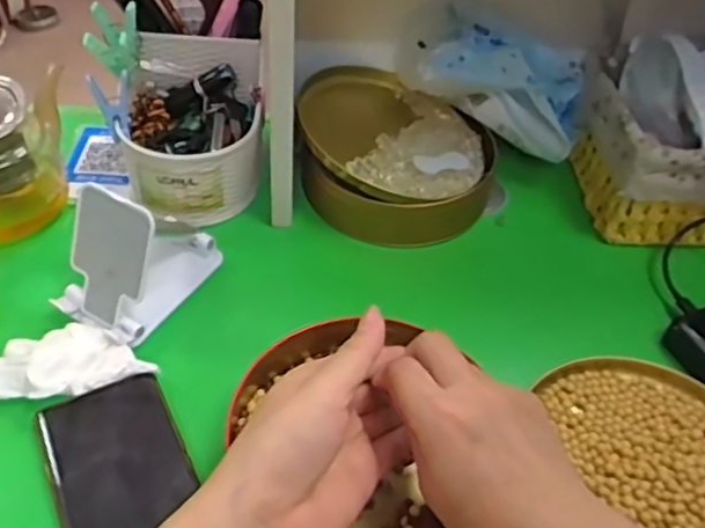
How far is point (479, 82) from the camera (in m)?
0.55
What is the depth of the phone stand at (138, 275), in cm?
48.0
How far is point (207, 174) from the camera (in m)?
0.52
